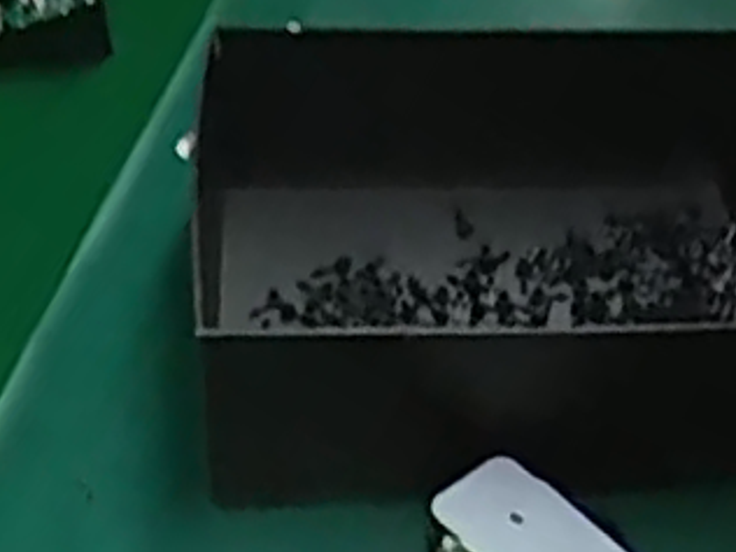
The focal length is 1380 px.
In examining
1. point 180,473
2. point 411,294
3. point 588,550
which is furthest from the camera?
point 411,294

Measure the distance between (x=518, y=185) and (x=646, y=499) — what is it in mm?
182

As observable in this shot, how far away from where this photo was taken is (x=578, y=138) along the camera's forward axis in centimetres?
59.9

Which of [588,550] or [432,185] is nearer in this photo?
[588,550]

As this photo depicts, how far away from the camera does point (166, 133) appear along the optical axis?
20.80 inches

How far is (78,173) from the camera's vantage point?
27.62 inches

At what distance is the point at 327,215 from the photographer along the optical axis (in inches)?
23.64

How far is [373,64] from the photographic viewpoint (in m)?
0.58

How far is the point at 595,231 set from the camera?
600 mm

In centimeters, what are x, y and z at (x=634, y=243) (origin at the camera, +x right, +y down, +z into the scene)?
(11.6, -1.4, 59.7)

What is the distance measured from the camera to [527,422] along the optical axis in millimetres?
467

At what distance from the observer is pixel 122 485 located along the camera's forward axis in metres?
0.48

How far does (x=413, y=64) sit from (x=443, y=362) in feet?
0.58

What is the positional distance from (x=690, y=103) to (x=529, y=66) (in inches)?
2.71

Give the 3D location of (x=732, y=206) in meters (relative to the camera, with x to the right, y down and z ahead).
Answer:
(0.158, -0.030, 0.592)

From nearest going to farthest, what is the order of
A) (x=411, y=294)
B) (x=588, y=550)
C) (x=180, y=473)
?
(x=588, y=550)
(x=180, y=473)
(x=411, y=294)

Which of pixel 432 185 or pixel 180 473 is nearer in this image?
pixel 180 473

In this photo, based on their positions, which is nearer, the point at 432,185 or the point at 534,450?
the point at 534,450

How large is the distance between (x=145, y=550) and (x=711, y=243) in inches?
11.09

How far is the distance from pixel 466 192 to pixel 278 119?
3.57 inches

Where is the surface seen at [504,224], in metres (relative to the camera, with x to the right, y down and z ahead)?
(0.060, -0.022, 0.602)

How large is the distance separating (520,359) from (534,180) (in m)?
0.19

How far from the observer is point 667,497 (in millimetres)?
486
